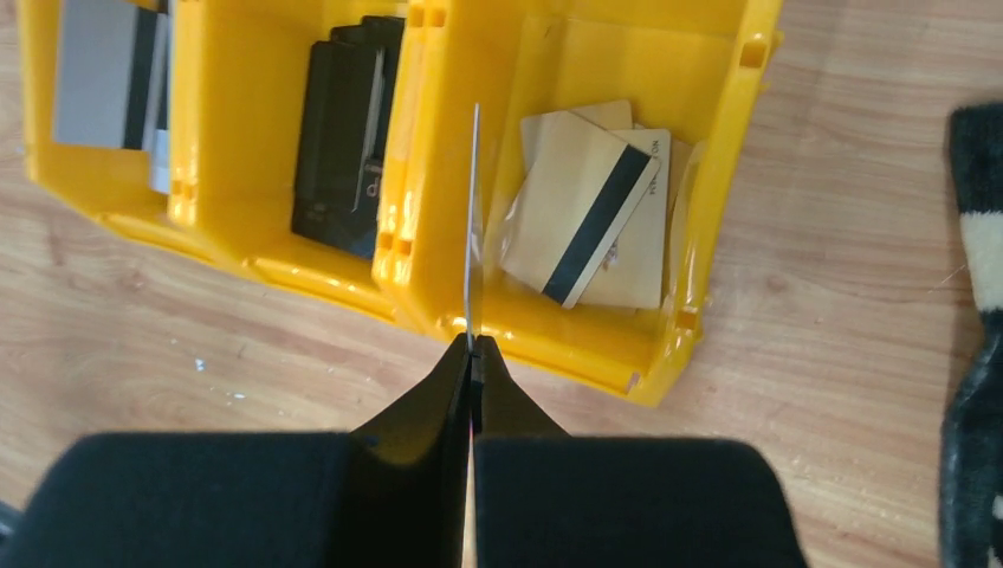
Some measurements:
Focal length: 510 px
[request] In the camera's frame, with x forward, y left, z up, what is the (x, y, z) position of the thin tan card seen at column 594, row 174 in centimetres?
[reply] (24.6, -4.7, 5.2)
